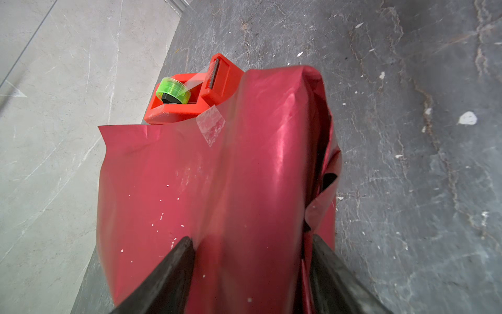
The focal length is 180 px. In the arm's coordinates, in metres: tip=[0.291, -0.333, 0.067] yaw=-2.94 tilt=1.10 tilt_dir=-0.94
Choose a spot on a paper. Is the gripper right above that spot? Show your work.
Paper: at (244, 163)
Spot straight below the gripper: (249, 250)
Error right in the picture ~ 0.023 m (measured parallel to the ground, though from here the point appears left of the landing spot)
Error up in the picture ~ 0.031 m
Picture right, in the arm's axes = (cos(yaw), sin(yaw)) = (cos(-2.94), sin(-2.94)) = (-0.980, -0.200)
Picture up, in the arm's axes = (-sin(yaw), cos(yaw)) = (0.200, -0.980)
Move = error right * picture right + error up * picture up = 0.023 * (-0.980, -0.200) + 0.031 * (0.200, -0.980) = (-0.016, -0.035) m
New position = tip + move = (0.291, -0.333) + (-0.016, -0.035) = (0.275, -0.368) m
Length of the move = sqrt((-0.016)**2 + (-0.035)**2) = 0.038 m
Lined up (within 0.02 m)? 0.038 >= 0.02, so no
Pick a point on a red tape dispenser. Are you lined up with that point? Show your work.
Red tape dispenser: at (190, 95)
Spot straight below the gripper: (249, 250)
Error right in the picture ~ -0.091 m
Error up in the picture ~ 0.156 m
Picture right, in the arm's axes = (cos(yaw), sin(yaw)) = (cos(-2.94), sin(-2.94)) = (-0.980, -0.200)
Picture up, in the arm's axes = (-sin(yaw), cos(yaw)) = (0.200, -0.980)
Move = error right * picture right + error up * picture up = -0.091 * (-0.980, -0.200) + 0.156 * (0.200, -0.980) = (0.120, -0.135) m
New position = tip + move = (0.291, -0.333) + (0.120, -0.135) = (0.411, -0.468) m
Length of the move = sqrt(0.120**2 + (-0.135)**2) = 0.181 m
Lined up (within 0.02 m)? 0.181 >= 0.02, so no
